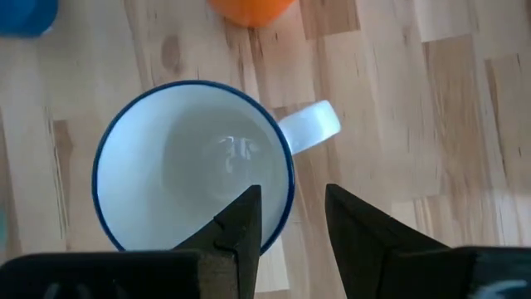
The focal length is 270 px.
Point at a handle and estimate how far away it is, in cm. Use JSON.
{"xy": [312, 124], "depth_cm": 11.8}
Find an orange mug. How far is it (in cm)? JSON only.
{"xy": [251, 12], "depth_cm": 17.9}
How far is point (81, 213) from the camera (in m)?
0.224
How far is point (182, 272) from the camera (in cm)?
3.5
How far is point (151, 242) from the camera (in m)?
0.119
